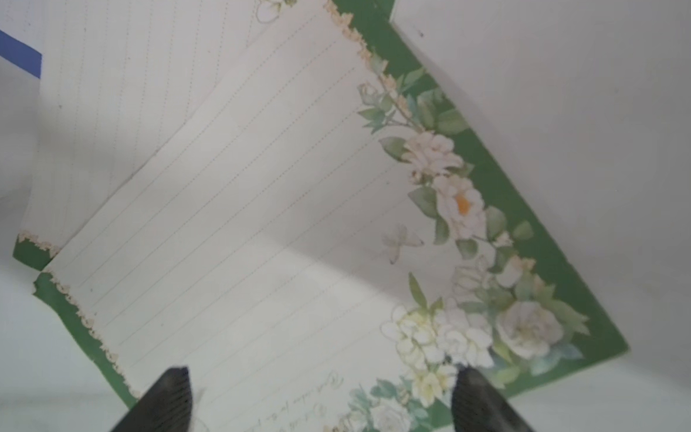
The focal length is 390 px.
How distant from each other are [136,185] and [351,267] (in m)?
0.087

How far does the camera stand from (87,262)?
16.1cm

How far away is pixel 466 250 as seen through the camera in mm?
121

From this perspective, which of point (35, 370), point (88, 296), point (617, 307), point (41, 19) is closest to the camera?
point (617, 307)

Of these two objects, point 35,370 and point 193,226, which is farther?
point 35,370

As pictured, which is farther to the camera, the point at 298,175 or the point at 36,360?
the point at 36,360

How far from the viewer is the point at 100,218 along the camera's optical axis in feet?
0.503

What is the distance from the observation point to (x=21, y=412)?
0.197m

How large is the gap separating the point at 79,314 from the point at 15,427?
84 millimetres

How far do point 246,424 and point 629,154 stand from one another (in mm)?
153

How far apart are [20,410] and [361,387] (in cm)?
17.9

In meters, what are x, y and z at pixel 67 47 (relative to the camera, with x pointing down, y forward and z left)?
(-0.060, 0.137, 0.106)

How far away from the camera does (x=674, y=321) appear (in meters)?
0.113

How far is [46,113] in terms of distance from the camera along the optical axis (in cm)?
14.7

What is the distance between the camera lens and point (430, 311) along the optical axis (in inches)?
5.07

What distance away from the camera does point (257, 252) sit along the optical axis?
0.139 m

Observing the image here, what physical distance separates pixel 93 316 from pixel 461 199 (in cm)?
15.7

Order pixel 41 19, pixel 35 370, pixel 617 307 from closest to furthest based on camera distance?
pixel 617 307 < pixel 41 19 < pixel 35 370

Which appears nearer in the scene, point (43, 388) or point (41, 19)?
point (41, 19)

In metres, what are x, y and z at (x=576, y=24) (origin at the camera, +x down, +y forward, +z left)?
(-0.045, 0.099, -0.058)

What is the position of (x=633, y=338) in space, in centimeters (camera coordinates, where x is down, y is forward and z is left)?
(3.0, 11.6, -7.8)

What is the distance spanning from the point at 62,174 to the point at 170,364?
0.085m

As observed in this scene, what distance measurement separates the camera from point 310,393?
148 mm
